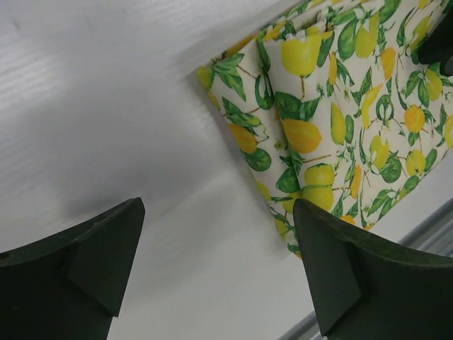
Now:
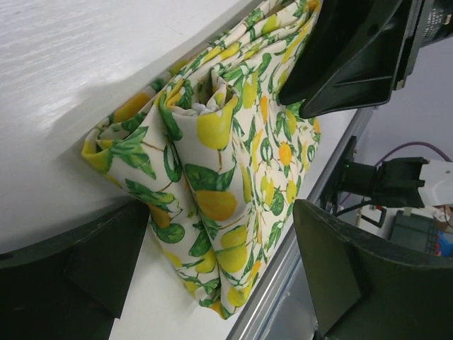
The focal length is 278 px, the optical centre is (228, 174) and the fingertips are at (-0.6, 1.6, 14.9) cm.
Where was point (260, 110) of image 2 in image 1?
[381, 62]
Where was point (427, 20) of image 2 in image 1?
out of view
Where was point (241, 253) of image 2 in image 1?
[326, 196]
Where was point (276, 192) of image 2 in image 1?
[391, 157]
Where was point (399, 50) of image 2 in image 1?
out of view
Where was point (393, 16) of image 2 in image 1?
out of view
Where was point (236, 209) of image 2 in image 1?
[321, 144]
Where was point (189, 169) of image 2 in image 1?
[277, 97]
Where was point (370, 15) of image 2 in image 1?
out of view
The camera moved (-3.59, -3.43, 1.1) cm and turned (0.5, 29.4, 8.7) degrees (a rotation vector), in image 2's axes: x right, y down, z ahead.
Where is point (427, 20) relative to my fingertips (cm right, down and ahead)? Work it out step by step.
In image 1: out of view, so can't triangulate
Depth ≈ 20.7 cm
Right of the camera ≈ 15.0 cm
Down from the camera ≈ -11.5 cm
Offset = (right, down, depth) - fingertips = (15.0, -11.5, 20.7) - (-0.6, 1.6, 14.9) = (15.6, -13.1, 5.8) cm
Would closing now pinch that exact spot? no
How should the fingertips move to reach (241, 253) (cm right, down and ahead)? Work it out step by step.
In image 1: (326, 196)
Lens distortion: small
Corrected for the turn = (326, 196) rotated by (-0.5, -29.4, -8.7) degrees = (182, 194)
Shift in x = 182 - 241 = -59 px
Pixels from centre = 182 - 228 = -46 px
Depth = (focal length × move right - pixels from centre × move ahead) / shift = (278 × (-3.59) - (-46) × 1.1) / (-59) = (-998.02 - (-50.6)) / (-59) = -947.42 / (-59) = 16.1 cm
Right of the camera = (x - centre x) × depth / focal length = (241 - 228) × 16.1 / 278 = 0.8 cm
Down from the camera = (y - centre y) × depth / focal length = (253 - 174) × 16.1 / 278 = 4.6 cm
Offset = (right, down, depth) - fingertips = (0.8, 4.6, 16.1) - (-0.6, 1.6, 14.9) = (1.4, 3.0, 1.2) cm
Would closing now pinch that exact spot? no
